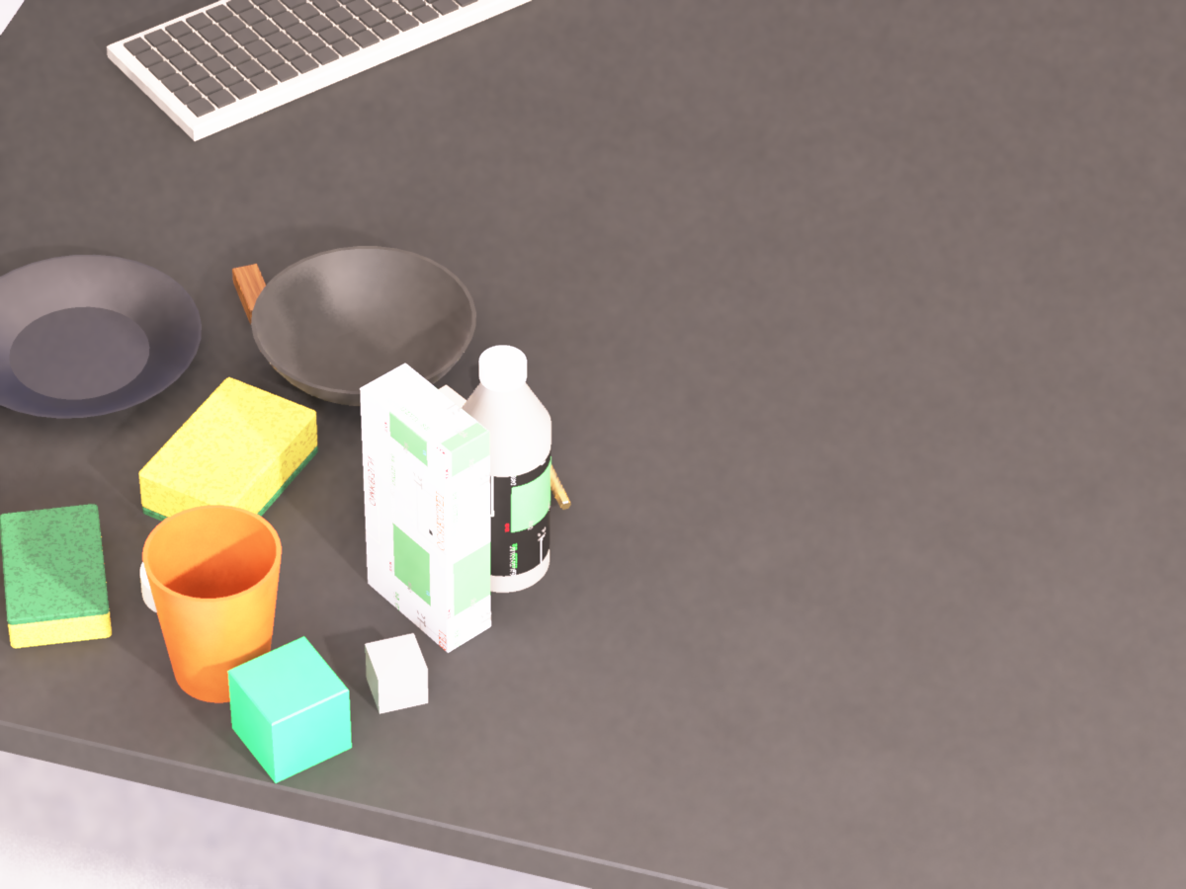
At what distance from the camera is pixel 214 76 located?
2.747m

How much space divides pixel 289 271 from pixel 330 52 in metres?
0.297

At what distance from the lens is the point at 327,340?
8.329 ft

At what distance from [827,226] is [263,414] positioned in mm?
480

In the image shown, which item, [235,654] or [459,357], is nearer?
[235,654]

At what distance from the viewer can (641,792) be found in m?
2.236

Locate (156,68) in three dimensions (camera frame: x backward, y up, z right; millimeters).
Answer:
(-2748, 293, -340)

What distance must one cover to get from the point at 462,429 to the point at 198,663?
0.753 feet

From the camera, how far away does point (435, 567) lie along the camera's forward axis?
2.278 m

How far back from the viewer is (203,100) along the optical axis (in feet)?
8.923

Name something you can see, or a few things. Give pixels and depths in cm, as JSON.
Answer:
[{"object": "plate", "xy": [91, 335], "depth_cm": 253.9}, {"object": "bowl", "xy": [362, 320], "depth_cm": 255.4}]

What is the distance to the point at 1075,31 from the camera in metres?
2.831

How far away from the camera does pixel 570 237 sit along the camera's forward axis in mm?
2634

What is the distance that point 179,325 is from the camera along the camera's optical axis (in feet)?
8.305

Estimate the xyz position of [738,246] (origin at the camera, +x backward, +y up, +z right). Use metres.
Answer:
(-2.629, 0.148, 0.109)

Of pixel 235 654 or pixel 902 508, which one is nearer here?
pixel 235 654

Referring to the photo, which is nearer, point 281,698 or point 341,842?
point 281,698

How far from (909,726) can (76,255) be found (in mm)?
727
